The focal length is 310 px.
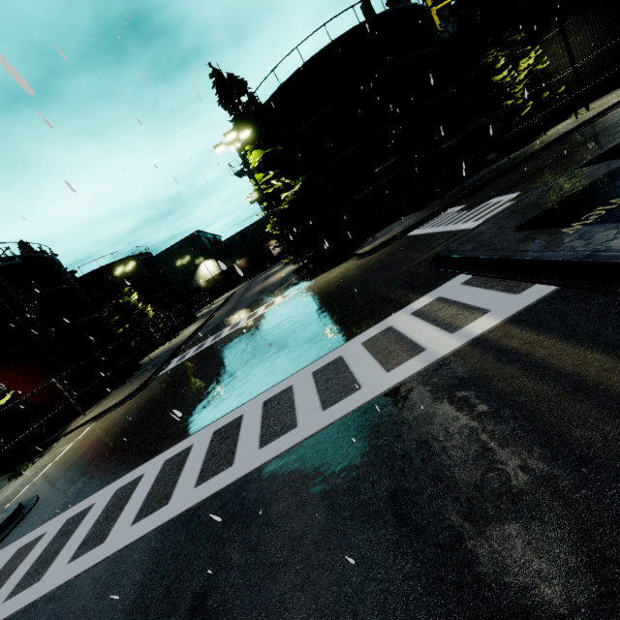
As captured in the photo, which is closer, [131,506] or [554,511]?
[554,511]

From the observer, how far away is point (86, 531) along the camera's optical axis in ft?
21.5

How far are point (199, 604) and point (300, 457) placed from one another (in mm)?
2048

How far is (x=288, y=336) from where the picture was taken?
1166 centimetres

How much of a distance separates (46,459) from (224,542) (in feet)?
53.3

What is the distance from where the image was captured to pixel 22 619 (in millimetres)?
5051

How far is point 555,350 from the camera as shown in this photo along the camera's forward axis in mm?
4086

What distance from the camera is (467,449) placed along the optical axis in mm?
3490

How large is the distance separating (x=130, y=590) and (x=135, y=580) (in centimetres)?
12

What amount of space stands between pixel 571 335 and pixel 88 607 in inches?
307

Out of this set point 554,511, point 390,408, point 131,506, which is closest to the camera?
point 554,511

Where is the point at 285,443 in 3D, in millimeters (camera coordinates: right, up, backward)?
(-440, -2370, -5516)

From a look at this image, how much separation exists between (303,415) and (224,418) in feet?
9.74

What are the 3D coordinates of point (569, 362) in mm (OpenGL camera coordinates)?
(3171, -646, -3793)

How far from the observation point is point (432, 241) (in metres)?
12.8

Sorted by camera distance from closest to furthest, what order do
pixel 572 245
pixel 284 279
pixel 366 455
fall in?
pixel 366 455 < pixel 572 245 < pixel 284 279

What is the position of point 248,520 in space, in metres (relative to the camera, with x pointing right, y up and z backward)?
(-0.86, -2.93, -4.32)

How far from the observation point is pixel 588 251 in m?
5.22

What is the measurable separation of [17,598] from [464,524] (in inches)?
318

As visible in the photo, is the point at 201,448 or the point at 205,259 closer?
the point at 201,448

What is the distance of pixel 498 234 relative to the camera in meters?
8.40

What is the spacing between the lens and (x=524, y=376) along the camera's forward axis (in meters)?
3.97
